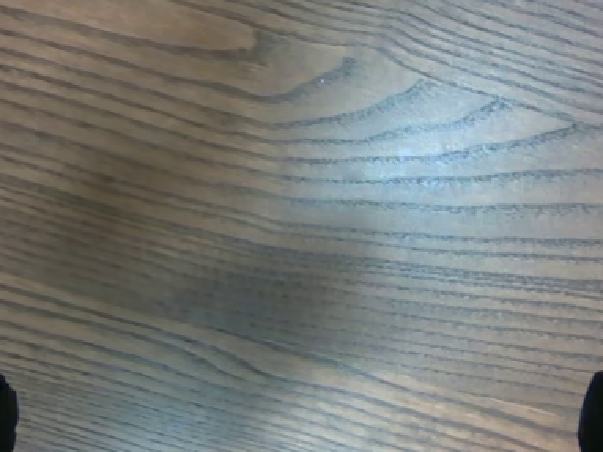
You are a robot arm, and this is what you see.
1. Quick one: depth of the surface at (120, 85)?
199 millimeters.
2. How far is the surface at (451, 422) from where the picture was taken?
223 millimeters.
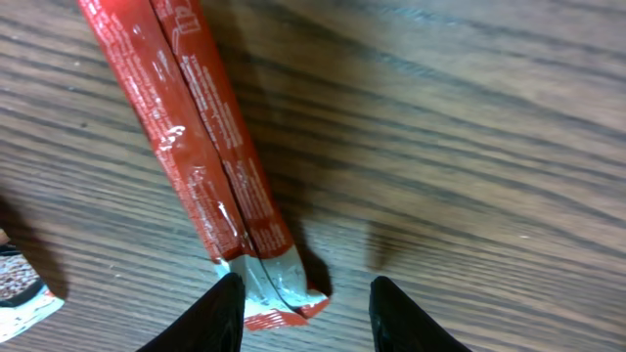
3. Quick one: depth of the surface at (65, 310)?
116 millimeters.
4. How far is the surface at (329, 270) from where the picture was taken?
105 millimeters.
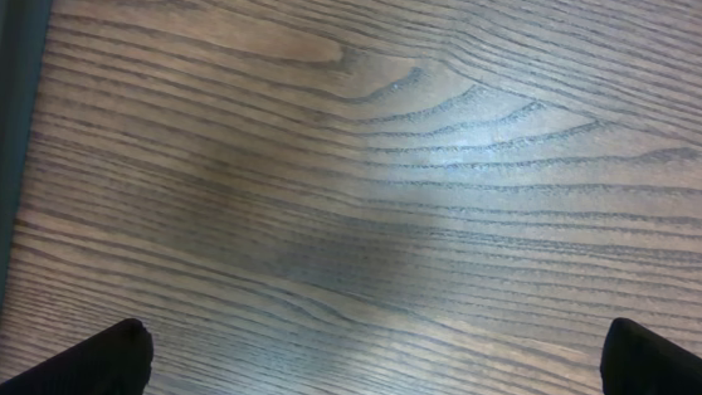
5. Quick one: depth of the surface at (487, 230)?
208 millimeters.
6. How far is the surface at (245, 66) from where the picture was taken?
203 millimeters.
